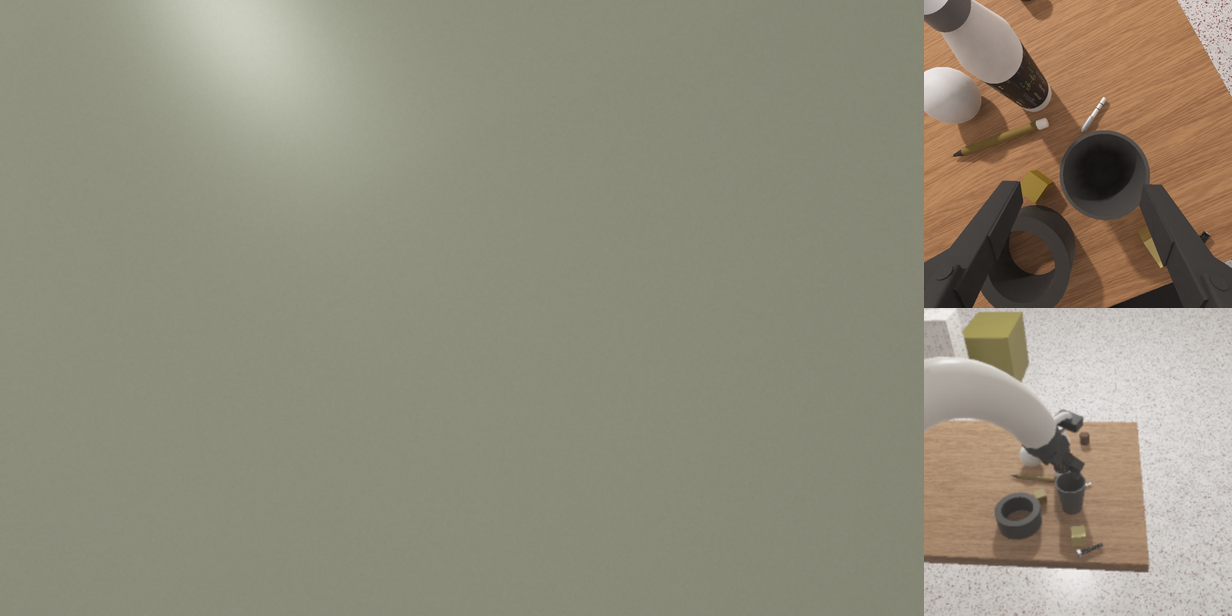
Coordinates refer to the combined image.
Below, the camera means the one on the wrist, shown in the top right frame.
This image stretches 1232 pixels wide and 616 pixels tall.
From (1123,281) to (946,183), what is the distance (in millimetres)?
274

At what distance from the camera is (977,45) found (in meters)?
0.120

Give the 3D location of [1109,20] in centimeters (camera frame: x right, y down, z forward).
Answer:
(4.2, -17.7, 24.0)

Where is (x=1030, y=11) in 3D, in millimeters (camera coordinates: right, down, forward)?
(-66, -198, 253)

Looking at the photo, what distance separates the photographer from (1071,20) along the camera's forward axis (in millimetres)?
246

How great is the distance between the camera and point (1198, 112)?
8.80 inches

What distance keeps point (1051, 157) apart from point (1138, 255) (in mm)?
166

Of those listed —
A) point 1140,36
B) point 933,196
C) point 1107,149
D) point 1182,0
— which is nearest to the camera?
point 1107,149

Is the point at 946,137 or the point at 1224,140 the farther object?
the point at 946,137

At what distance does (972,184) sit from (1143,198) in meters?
0.240

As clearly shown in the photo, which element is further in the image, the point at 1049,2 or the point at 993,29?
the point at 1049,2

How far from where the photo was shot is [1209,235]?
207 millimetres

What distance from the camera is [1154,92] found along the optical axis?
0.755 ft

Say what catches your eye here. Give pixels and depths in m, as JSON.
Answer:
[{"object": "cube", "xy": [1035, 185], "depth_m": 0.216}, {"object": "bottle", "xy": [989, 50], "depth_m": 0.126}, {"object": "ball", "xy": [950, 95], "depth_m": 0.199}, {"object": "plug", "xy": [1092, 116], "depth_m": 0.231}, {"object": "cup", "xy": [1104, 175], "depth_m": 0.230}, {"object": "marker", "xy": [1002, 137], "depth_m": 0.239}]

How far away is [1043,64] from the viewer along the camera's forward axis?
0.815ft

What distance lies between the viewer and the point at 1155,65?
0.758ft

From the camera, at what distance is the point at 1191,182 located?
222 mm

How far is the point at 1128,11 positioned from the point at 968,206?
341 mm
